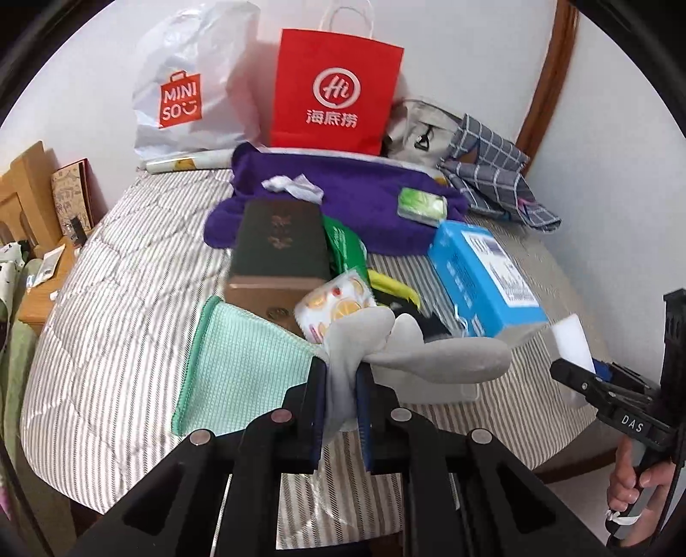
Is the red paper bag at <335, 94> located more distant from the camera compared to the grey knitted glove at <429, 354>? Yes.
Is the blue box at <485, 279> nearer the camera than the mint green cloth at <240, 373> is? No.
Estimate the distance from the camera to the point at <186, 269>. In millimeters, please. A rough figure will do. 254 mm.
how far away is the purple towel at <343, 202> from the camera in this shot
In millimeters, please. A rough figure will do. 377 mm.
is the fruit-print tissue pack at <339, 304> closer than 90 mm to the camera No.
depth from camera for the dark box at <279, 257>
In millimeters, please. A rough figure will do. 196 mm.
